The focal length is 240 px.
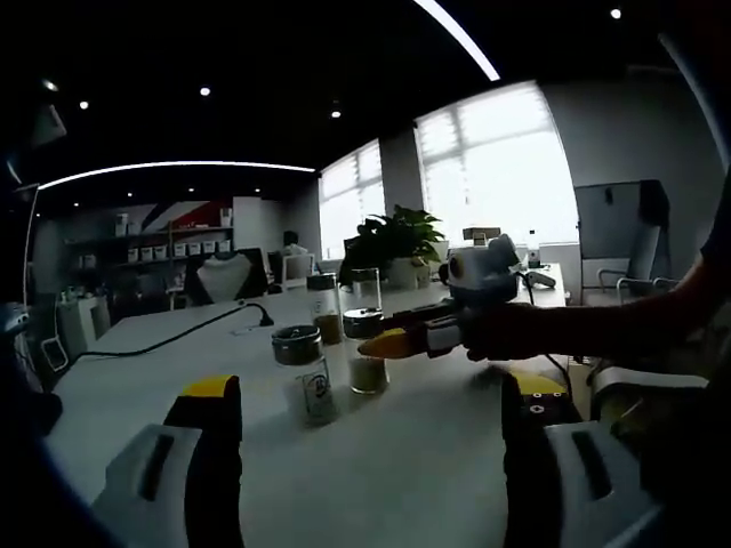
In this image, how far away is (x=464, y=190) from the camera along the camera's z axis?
2.374 m

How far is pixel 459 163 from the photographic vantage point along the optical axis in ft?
7.738

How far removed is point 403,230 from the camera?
3.326 feet

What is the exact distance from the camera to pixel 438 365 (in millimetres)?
287

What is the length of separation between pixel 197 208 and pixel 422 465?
18.081ft

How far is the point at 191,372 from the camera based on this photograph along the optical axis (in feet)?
0.857

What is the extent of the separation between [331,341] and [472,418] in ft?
0.917

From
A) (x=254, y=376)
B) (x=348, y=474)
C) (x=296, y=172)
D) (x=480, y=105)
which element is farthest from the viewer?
(x=296, y=172)

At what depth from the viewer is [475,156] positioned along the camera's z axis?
7.228 ft

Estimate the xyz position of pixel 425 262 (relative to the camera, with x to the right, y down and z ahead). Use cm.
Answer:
(23.1, -4.9, 106.1)

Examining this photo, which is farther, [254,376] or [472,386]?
[254,376]

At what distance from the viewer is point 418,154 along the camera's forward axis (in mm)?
2676

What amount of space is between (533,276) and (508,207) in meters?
1.682

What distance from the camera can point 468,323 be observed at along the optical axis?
0.707ft

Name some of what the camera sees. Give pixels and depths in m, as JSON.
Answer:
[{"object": "potted plant", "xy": [395, 242], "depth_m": 1.035}]

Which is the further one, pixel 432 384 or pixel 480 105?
pixel 480 105

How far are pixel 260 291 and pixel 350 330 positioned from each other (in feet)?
3.351

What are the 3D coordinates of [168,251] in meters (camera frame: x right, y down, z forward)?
(-3.867, -0.400, 3.292)
